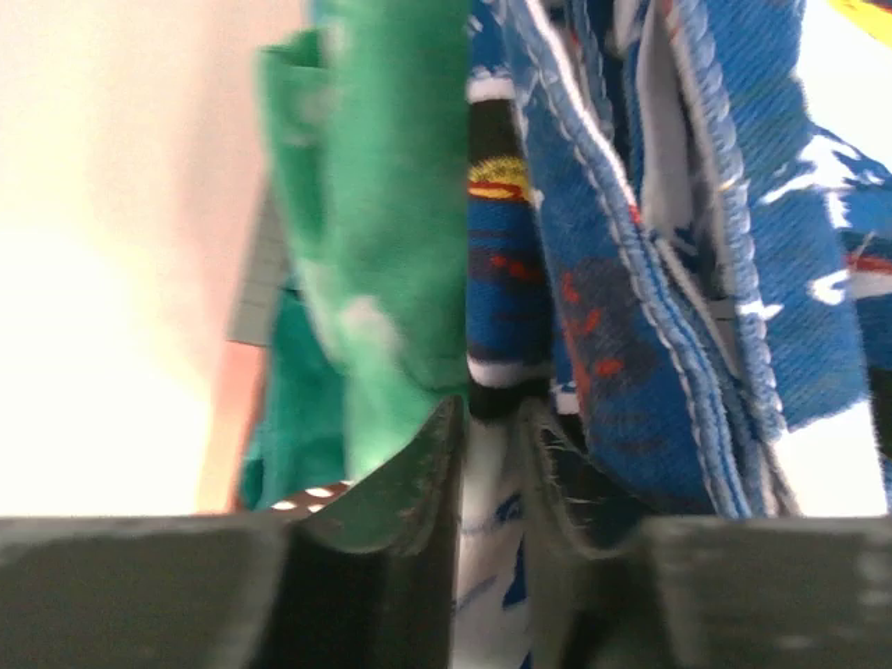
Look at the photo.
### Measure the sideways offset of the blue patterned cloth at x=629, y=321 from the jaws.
23 millimeters to the right

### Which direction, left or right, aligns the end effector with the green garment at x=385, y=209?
left

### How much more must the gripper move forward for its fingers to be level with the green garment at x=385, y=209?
30 millimeters

